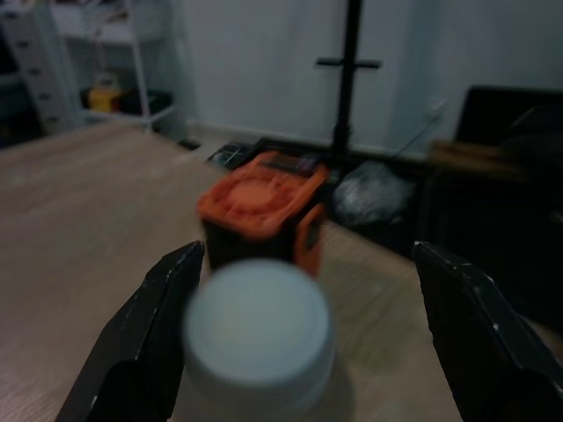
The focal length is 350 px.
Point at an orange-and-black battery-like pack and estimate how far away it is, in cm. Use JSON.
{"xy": [262, 211], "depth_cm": 20.2}
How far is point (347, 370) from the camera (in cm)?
20.2
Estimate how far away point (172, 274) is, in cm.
8.0
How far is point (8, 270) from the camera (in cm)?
27.6
